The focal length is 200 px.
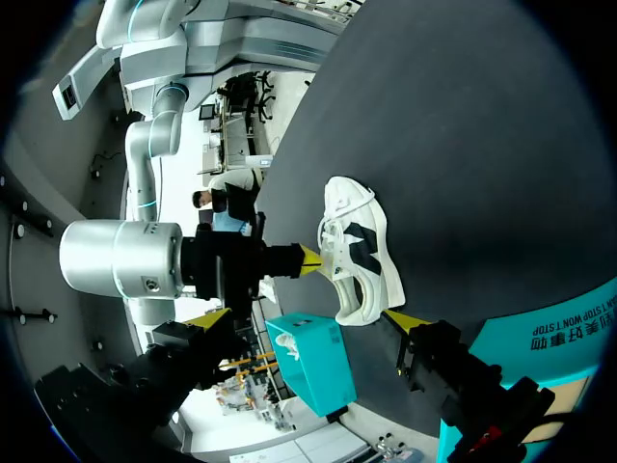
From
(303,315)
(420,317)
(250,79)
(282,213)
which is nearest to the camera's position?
(420,317)

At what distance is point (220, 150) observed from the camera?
324.9cm

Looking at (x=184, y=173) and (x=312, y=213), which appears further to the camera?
(x=184, y=173)

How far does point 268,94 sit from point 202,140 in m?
1.645

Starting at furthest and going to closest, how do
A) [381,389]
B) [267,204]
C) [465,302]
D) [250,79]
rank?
[250,79], [267,204], [381,389], [465,302]

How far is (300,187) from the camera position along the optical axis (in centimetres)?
63.9

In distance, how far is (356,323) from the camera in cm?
31.3

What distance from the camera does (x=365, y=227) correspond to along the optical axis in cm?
34.0

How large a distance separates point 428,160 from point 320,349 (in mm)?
509

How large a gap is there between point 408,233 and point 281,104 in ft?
10.135

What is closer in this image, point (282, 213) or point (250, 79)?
point (282, 213)

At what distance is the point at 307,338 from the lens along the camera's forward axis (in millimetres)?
491

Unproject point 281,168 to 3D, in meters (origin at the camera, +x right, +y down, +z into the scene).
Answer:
(-0.100, -0.267, 0.765)

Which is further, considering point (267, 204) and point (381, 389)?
point (267, 204)

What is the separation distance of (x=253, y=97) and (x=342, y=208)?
3731mm

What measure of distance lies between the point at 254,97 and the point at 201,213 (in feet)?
7.463

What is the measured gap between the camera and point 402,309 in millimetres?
332

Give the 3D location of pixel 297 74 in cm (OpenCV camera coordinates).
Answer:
(-12.0, -214.0, 207.4)

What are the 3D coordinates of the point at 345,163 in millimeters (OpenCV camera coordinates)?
(86, -161, 426)

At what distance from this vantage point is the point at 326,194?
40.9cm

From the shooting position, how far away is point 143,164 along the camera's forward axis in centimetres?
43.0

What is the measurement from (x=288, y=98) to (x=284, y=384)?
177.24 inches

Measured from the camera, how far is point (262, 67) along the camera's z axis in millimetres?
640
